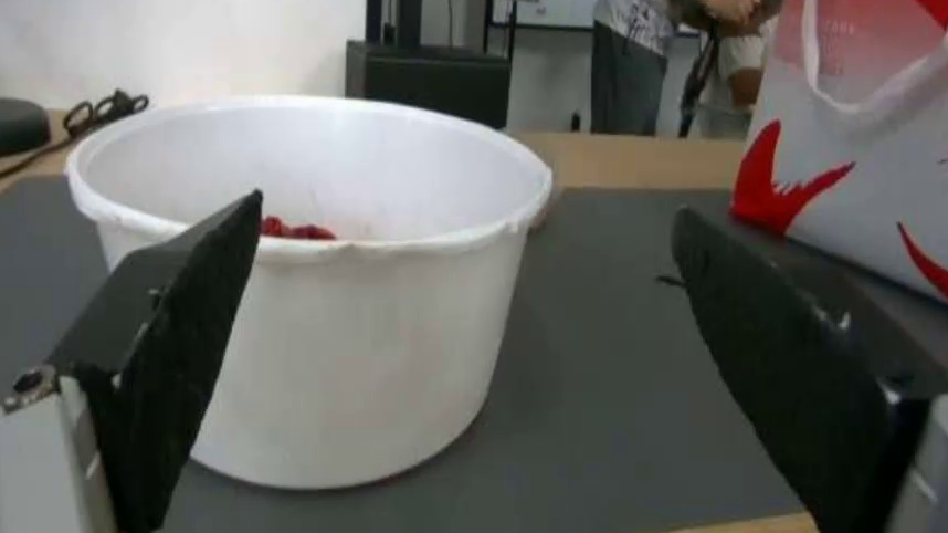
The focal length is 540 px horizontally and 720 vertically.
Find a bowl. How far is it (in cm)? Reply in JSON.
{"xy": [336, 291], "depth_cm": 18.1}
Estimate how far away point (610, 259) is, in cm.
45.1
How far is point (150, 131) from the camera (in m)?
0.29
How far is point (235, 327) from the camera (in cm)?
18.7
